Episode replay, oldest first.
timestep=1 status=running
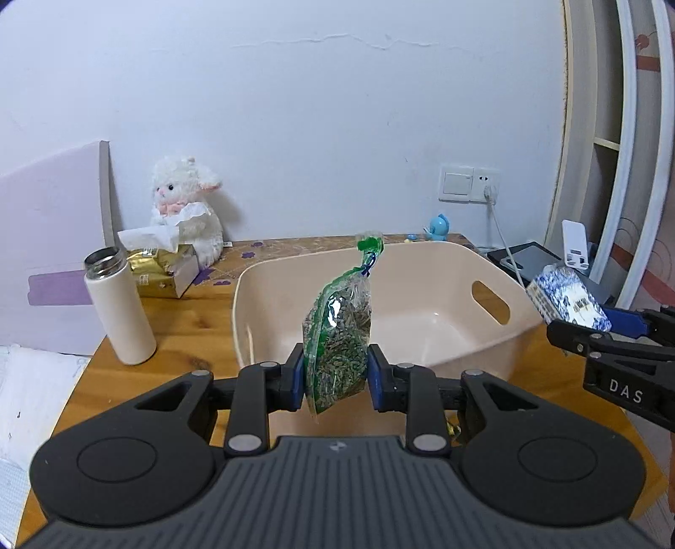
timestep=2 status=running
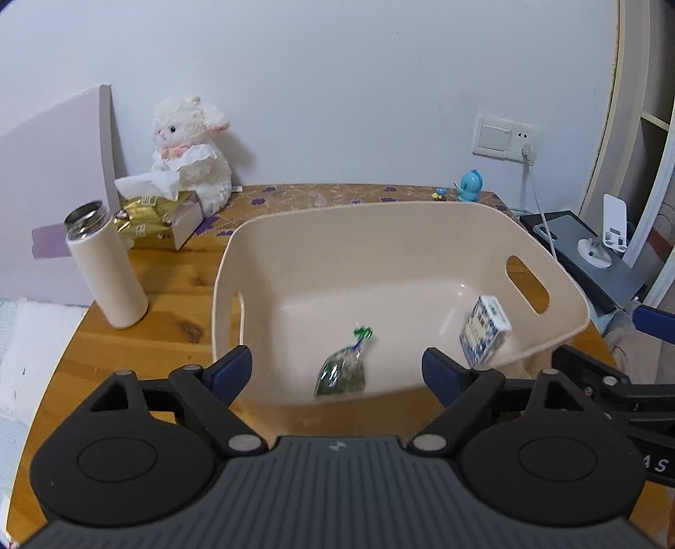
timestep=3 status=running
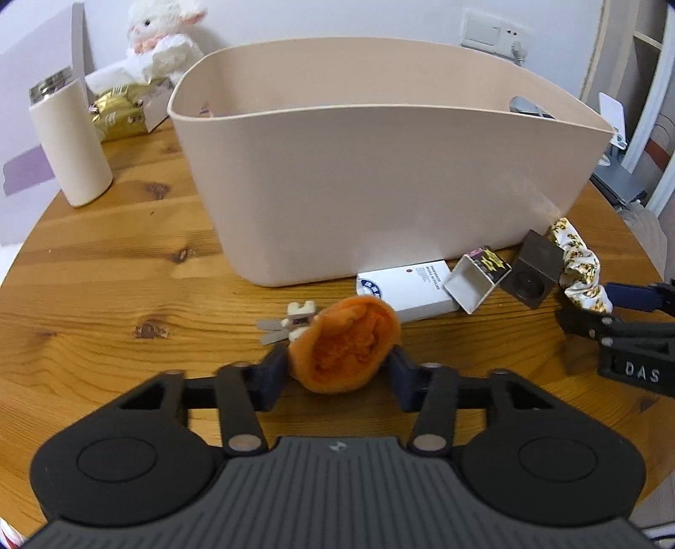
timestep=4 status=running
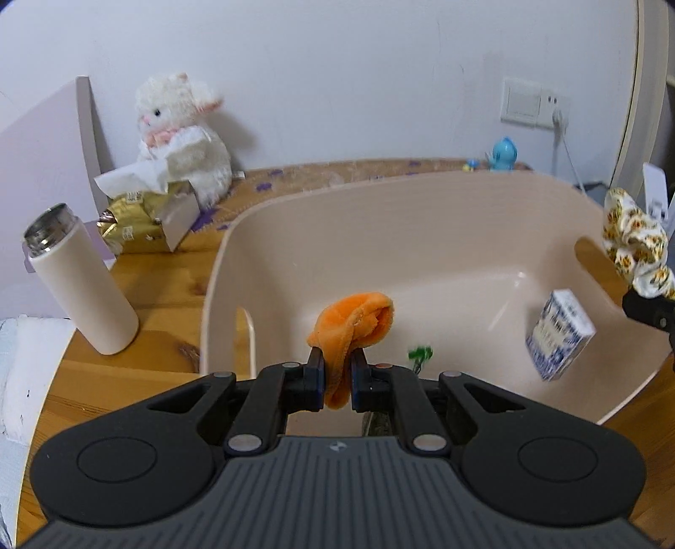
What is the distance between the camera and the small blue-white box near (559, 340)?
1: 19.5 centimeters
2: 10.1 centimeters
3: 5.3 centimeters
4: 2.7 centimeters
1: 19.5 centimeters
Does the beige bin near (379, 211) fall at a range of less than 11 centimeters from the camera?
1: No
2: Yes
1: No
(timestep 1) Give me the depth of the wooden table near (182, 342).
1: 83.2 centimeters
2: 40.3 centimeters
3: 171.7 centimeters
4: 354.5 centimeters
2: 40.3 centimeters
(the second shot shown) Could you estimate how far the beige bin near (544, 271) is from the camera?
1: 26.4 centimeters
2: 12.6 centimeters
1: 26.4 centimeters
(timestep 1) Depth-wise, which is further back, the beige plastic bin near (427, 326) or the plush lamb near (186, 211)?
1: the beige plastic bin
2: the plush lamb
2: the plush lamb
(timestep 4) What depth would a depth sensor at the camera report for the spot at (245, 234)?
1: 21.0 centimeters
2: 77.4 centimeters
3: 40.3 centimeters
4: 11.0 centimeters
1: 21.0 centimeters
